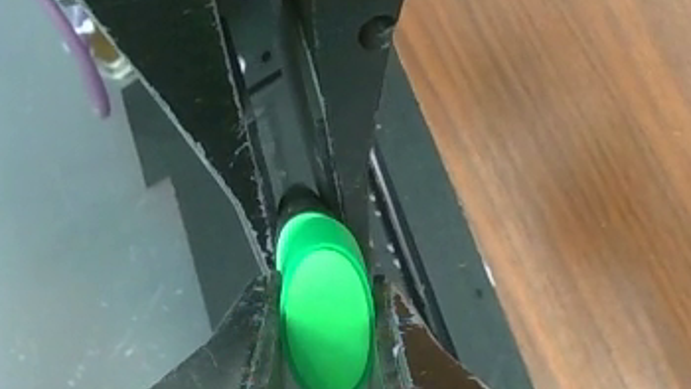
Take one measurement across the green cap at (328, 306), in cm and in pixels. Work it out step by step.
Physical size ≈ 1.5 cm
Endpoints: (280, 310), (373, 303)
Size in pixels = √((373 − 280)² + (310 − 303)²) = 93 px
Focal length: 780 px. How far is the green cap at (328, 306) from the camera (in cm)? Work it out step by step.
Depth = focal length × physical size ÷ size in pixels = 780 × 1.5 ÷ 93 = 12.6 cm
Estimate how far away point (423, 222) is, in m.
0.36
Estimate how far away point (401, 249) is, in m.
0.36
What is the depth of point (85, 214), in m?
0.46
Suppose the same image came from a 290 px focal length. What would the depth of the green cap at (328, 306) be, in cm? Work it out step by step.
Depth = focal length × physical size ÷ size in pixels = 290 × 1.5 ÷ 93 = 4.7 cm
